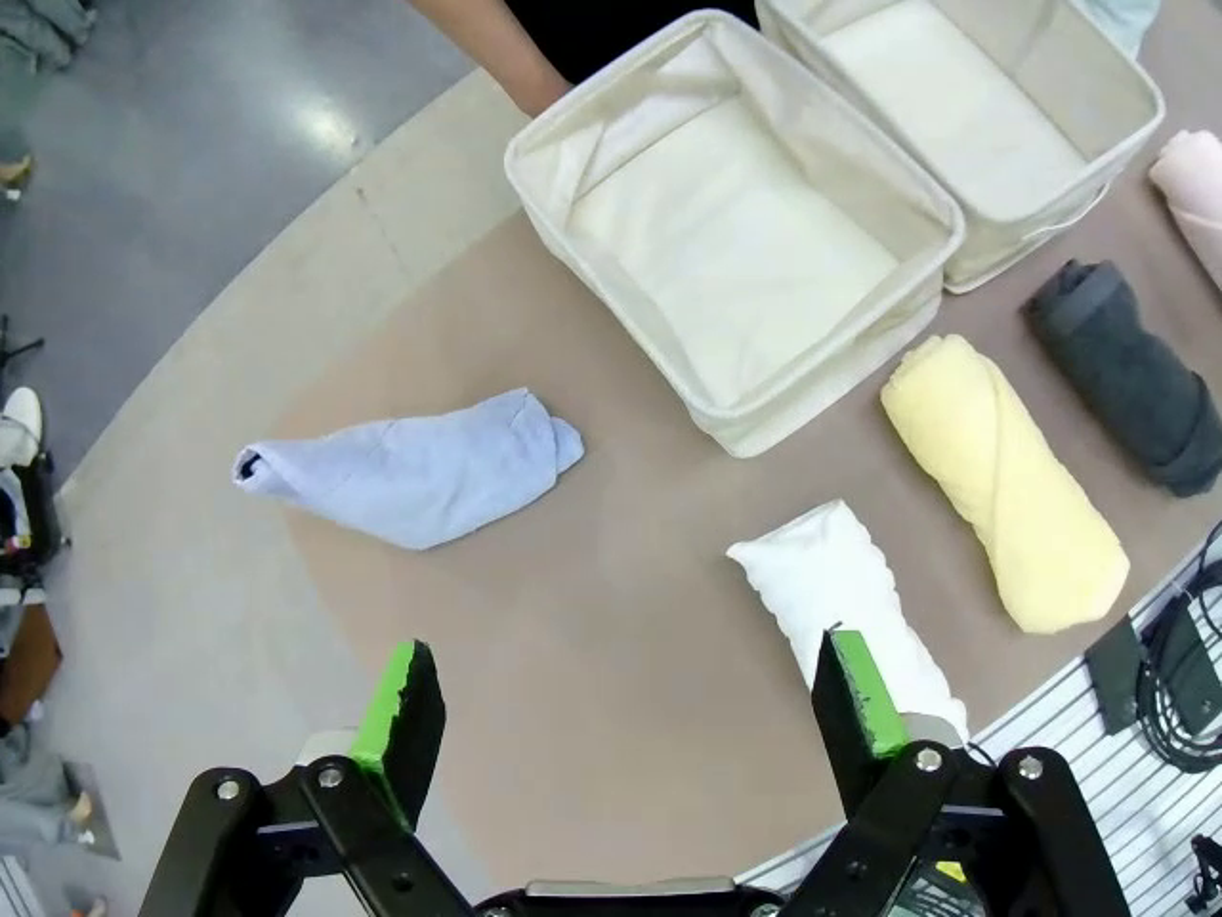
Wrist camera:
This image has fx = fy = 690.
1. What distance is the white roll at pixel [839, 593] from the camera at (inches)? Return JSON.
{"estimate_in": 17.5}
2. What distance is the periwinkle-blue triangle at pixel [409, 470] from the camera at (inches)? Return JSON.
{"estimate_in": 19.3}
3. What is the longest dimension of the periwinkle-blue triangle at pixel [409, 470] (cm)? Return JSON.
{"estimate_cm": 22.5}
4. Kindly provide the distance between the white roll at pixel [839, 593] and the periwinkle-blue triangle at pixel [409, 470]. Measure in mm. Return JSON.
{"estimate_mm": 315}
